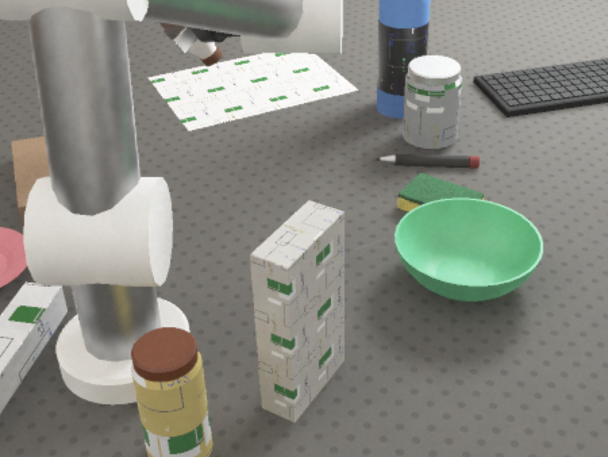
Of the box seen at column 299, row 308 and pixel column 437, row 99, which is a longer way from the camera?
pixel column 437, row 99

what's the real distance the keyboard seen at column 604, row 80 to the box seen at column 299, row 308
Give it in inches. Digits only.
33.9

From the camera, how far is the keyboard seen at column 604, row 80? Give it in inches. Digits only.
54.9

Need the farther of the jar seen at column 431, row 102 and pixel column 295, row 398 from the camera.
jar seen at column 431, row 102

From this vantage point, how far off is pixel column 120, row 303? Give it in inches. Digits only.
32.5

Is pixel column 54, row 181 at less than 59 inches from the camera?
yep

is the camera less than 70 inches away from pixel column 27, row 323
yep

